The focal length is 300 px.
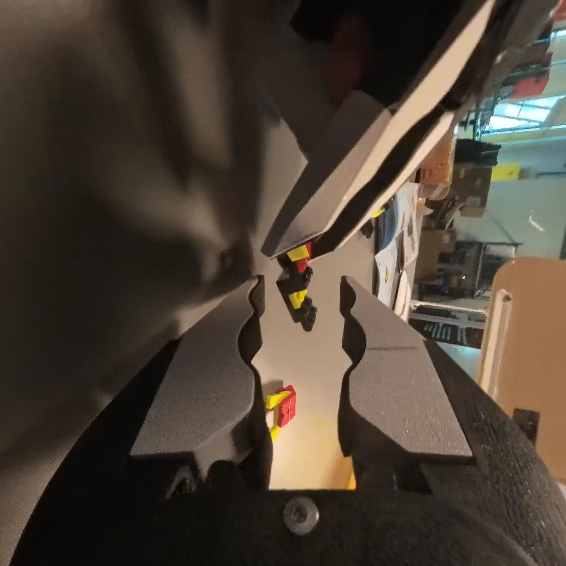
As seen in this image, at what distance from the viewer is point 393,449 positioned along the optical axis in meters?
0.06

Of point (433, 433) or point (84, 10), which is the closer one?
point (433, 433)

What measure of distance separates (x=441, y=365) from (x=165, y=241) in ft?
0.32

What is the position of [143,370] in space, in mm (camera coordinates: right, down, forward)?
(-38, 25, 85)

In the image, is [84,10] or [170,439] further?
[84,10]

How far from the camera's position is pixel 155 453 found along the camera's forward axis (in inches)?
2.47

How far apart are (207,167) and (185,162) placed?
11 mm

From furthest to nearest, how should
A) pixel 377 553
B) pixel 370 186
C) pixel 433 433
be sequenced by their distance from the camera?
pixel 370 186 → pixel 433 433 → pixel 377 553

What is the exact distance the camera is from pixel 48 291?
83 millimetres

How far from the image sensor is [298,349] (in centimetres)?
21.1

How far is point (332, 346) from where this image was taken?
0.892 feet

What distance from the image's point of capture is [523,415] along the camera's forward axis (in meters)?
0.45

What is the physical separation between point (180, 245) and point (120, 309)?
3.1 centimetres

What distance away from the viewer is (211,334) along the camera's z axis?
0.321 ft

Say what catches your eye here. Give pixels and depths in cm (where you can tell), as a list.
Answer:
- open instruction booklet [397,245]
- assembly [296,298]: 14.4 cm

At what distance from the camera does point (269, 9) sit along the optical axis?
0.15 metres

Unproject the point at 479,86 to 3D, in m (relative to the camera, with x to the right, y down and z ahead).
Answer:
(0.085, -0.083, 0.131)

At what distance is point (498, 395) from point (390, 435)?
1.776ft
